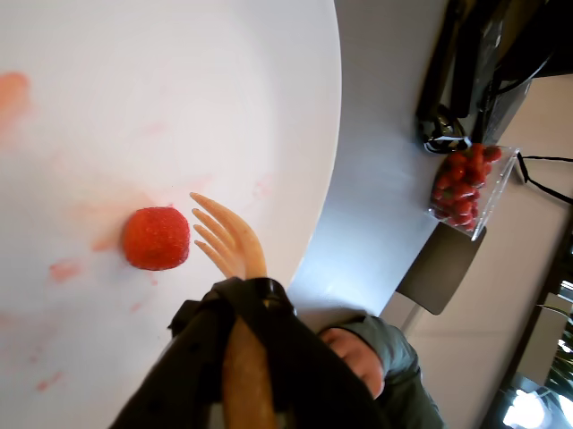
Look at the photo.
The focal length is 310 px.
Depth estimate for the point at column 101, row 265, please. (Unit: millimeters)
173 millimeters
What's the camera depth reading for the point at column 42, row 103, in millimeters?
131 millimeters
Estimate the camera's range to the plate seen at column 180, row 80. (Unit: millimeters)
168 millimeters
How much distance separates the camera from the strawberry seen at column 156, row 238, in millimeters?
167 millimeters
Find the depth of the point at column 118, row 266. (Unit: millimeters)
180 millimeters
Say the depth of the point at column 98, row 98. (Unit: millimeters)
146 millimeters
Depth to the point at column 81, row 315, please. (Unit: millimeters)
174 millimeters
